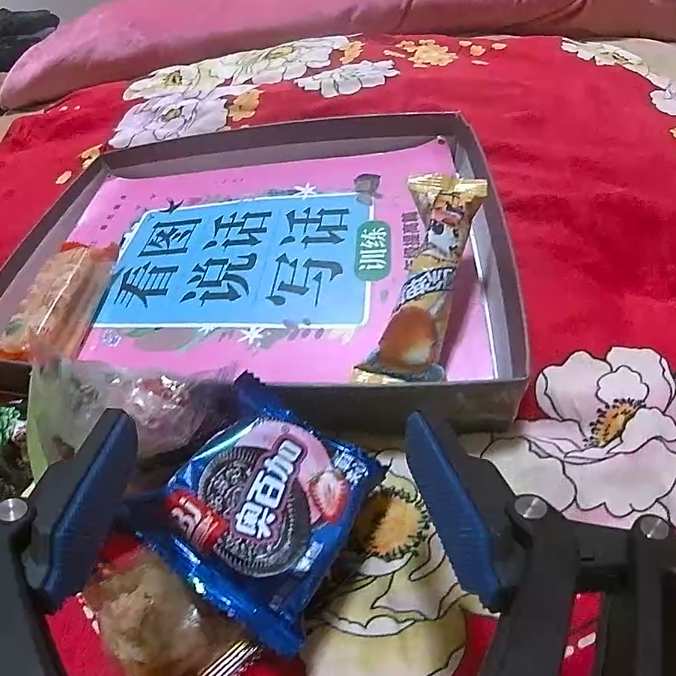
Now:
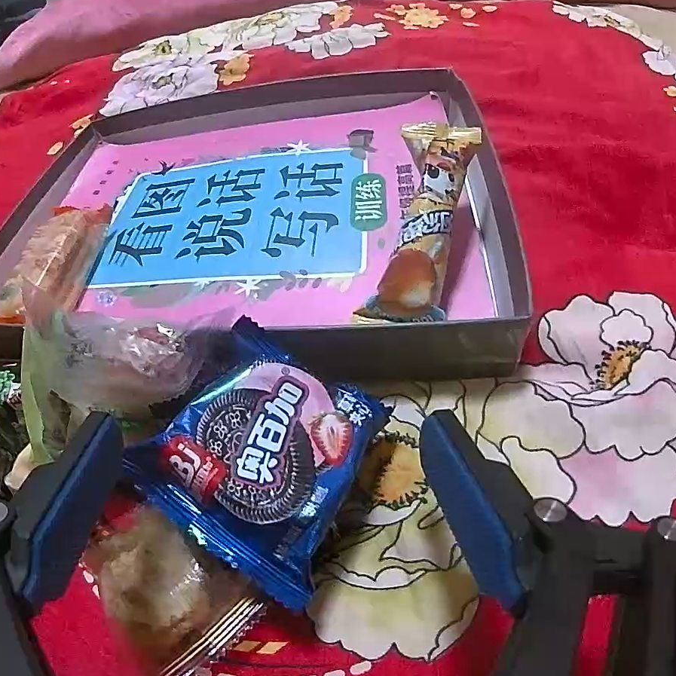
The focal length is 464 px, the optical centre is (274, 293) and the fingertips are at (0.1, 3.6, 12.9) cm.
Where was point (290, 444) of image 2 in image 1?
[288, 501]
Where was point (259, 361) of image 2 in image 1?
[260, 419]
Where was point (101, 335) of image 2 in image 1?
[105, 386]
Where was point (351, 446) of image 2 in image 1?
[346, 503]
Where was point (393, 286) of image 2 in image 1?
[394, 343]
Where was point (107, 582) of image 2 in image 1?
[106, 621]
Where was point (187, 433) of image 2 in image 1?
[188, 488]
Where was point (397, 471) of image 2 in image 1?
[391, 524]
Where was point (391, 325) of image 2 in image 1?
[390, 383]
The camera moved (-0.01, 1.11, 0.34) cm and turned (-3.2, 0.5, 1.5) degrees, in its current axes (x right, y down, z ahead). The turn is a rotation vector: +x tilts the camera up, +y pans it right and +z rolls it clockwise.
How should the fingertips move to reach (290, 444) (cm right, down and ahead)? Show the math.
Match in image 1: (288, 501)
Lens distortion: too large to triangulate
Depth ~ 13.0 cm
Right of the camera ~ 0.5 cm
Down from the camera ~ 4.4 cm
From the fingertips = (right, down, depth) - fingertips = (0.5, 4.4, 13.0) - (0.1, 3.6, 12.9) = (0.4, 0.8, 0.1) cm
If I closed now, would that point be between the fingertips? yes
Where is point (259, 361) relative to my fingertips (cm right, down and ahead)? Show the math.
Match in image 1: (260, 419)
Lens distortion: too large to triangulate
Depth ~ 14.5 cm
Right of the camera = (x - centre x) * depth / focal length = (259 - 274) * 14.5 / 464 = -0.5 cm
Down from the camera = (y - centre y) * depth / focal length = (361 - 293) * 14.5 / 464 = 2.1 cm
From the fingertips = (right, down, depth) - fingertips = (-0.5, 2.1, 14.5) - (0.1, 3.6, 12.9) = (-0.6, -1.5, 1.6) cm
If I closed now, would that point be between the fingertips? no
